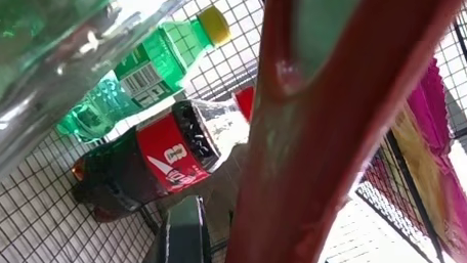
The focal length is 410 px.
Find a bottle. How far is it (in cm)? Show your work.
Location: (167, 154)
Endpoints: (151, 121), (188, 186)
Apparent span = √((188 - 151)² + (186 - 121)²) = 75 px
Actual span ≈ 5.4 cm
Depth = focal length · actual span / apparent span = 410 · 5.4 / 75 = 29.5 cm
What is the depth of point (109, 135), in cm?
34.8
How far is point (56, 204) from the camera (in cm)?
28.2
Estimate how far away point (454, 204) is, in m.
0.179
